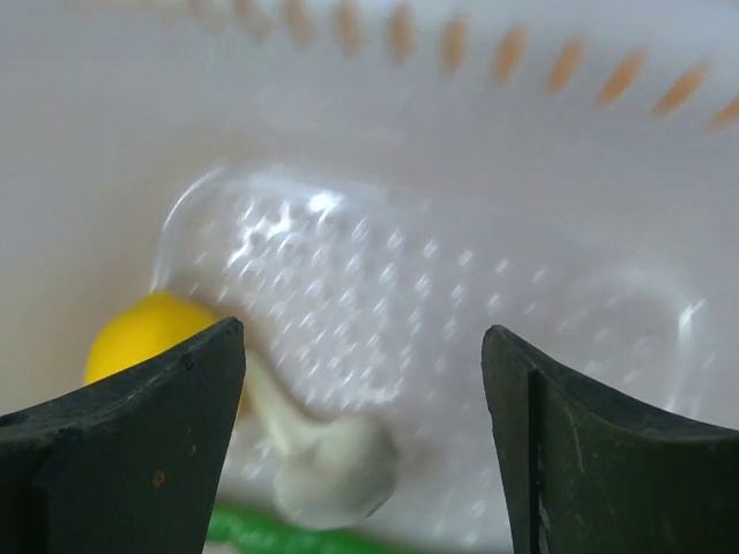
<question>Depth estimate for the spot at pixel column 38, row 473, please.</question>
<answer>63 millimetres.</answer>
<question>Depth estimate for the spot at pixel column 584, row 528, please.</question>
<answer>73 millimetres.</answer>
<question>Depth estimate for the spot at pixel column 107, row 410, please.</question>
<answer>83 millimetres.</answer>
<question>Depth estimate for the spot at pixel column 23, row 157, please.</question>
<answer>284 millimetres.</answer>
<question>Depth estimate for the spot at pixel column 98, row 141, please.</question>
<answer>275 millimetres.</answer>
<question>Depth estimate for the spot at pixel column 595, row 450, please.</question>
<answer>69 millimetres.</answer>
